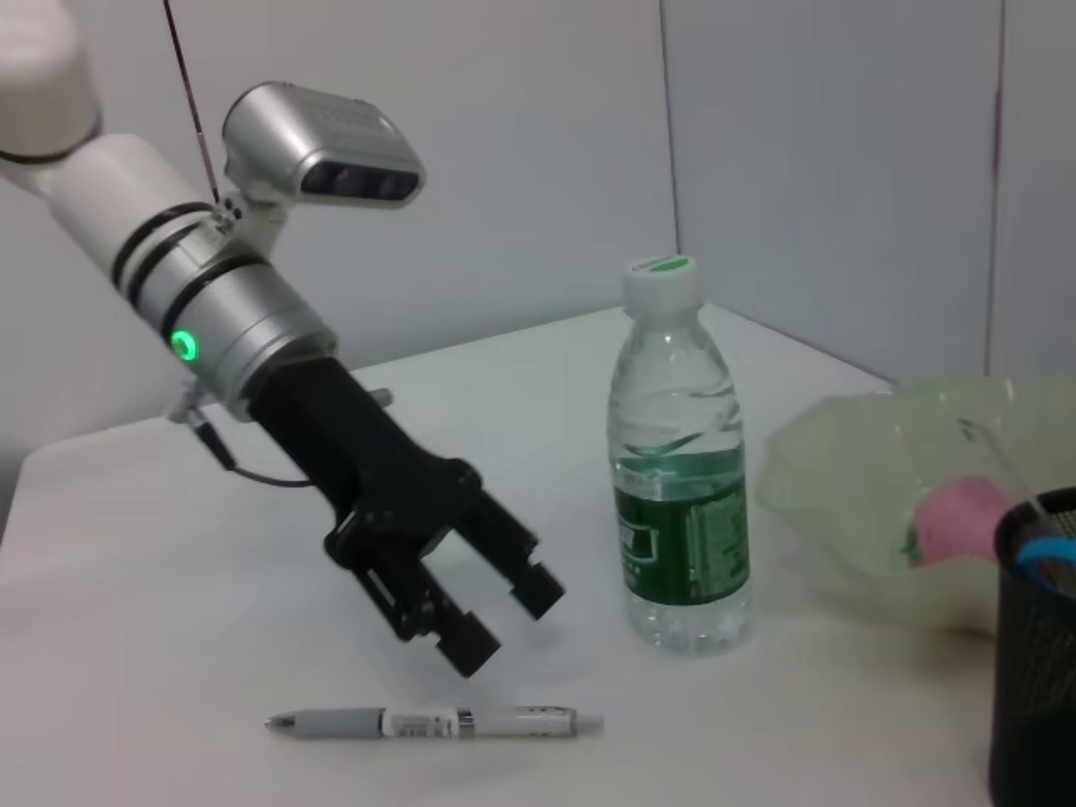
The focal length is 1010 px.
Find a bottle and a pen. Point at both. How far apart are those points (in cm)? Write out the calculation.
Bottle: pixel (678, 473), depth ≈ 42.8 cm
Pen: pixel (436, 722), depth ≈ 43.6 cm
Gap across the image ≈ 14.8 cm
Depth gap = 43.6 − 42.8 = 0.8 cm
Straight-line distance = √(gap across the image² + depth gap²) = √(14.8² + 0.8²) = 14.8 cm
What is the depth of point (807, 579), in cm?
51.1
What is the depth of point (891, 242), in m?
0.680
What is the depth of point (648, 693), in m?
0.446
